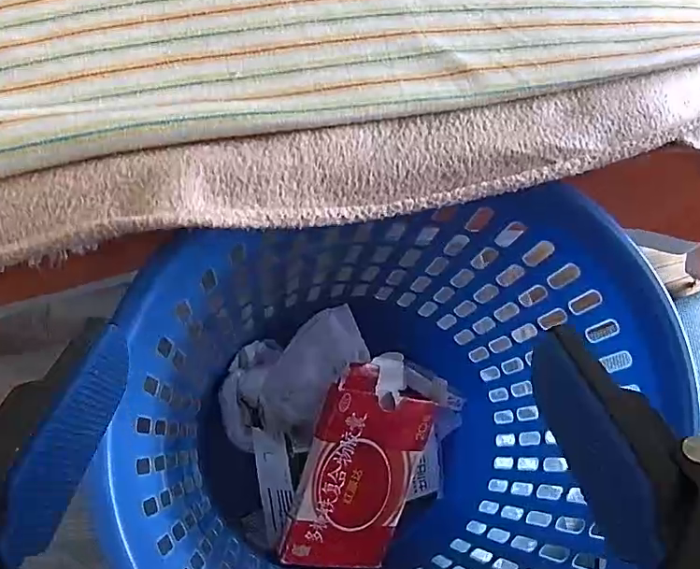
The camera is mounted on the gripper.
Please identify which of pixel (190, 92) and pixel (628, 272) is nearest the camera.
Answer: Pixel (190, 92)
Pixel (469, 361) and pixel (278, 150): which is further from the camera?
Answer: Pixel (469, 361)
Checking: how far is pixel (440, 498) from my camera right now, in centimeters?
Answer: 40.8 cm
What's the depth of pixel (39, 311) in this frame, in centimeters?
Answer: 39.7 cm
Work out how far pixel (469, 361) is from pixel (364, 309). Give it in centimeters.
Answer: 8.4 cm
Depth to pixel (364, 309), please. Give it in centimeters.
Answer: 40.9 cm
